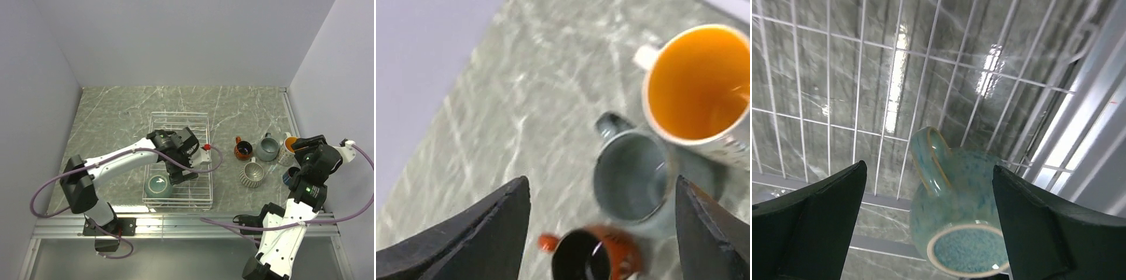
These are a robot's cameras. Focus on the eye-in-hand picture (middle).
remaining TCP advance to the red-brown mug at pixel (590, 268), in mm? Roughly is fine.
93
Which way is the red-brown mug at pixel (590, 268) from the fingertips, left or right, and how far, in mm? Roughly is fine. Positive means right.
-20
